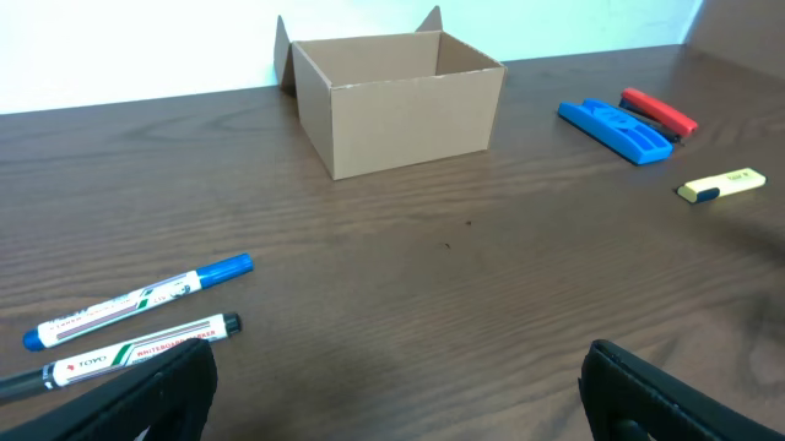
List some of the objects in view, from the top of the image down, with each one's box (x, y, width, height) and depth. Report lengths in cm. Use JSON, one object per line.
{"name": "cardboard box", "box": [275, 6, 232, 173], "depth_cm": 36.4}
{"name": "red stapler", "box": [619, 88, 79, 54], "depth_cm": 50.3}
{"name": "blue whiteboard marker", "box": [23, 254, 230, 98], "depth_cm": 24.6}

